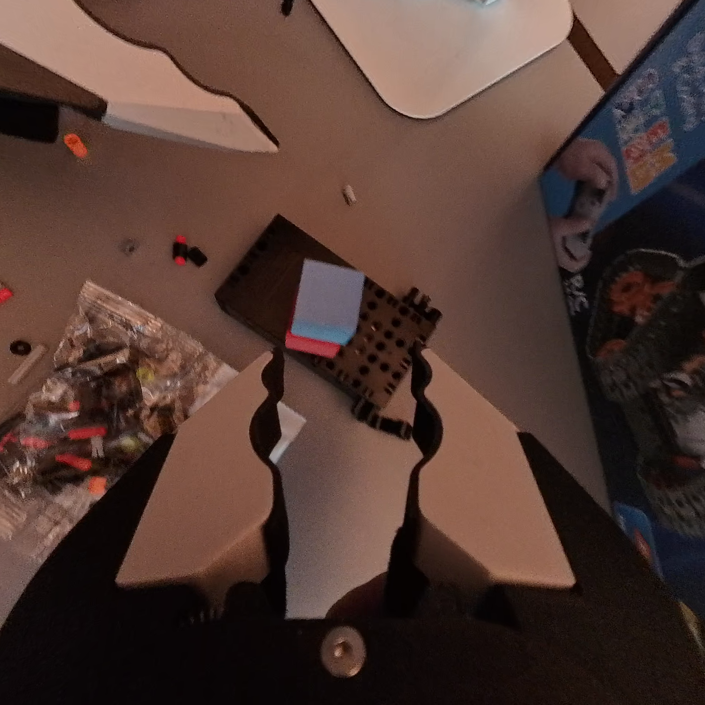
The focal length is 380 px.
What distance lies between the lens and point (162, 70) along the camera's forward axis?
13.3 cm

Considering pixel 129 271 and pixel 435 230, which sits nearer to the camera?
pixel 129 271

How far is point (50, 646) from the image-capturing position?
4.9 cm

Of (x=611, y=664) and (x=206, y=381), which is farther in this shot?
(x=206, y=381)

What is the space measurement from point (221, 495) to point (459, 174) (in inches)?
10.12

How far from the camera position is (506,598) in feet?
0.188

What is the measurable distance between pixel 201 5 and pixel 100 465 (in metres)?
0.277

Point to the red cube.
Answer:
(311, 345)

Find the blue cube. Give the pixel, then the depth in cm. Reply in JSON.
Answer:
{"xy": [329, 299], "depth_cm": 15.4}

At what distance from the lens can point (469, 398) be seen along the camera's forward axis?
0.104 m

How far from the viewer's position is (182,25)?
0.249m

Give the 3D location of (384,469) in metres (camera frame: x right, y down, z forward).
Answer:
(0.019, 0.069, 0.216)

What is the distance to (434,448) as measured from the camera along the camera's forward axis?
95 millimetres

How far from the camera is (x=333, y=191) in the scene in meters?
0.245

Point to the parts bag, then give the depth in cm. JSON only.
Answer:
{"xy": [90, 405], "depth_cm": 18.6}

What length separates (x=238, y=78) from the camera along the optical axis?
0.816 feet

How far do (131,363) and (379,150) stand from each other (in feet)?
0.642

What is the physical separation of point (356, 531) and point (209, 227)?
0.633ft

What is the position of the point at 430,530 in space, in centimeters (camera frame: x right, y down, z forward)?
(1.4, 3.3, 6.7)

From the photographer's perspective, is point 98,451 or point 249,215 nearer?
point 98,451

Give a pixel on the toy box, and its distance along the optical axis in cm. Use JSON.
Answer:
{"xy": [690, 277], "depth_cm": 17.2}
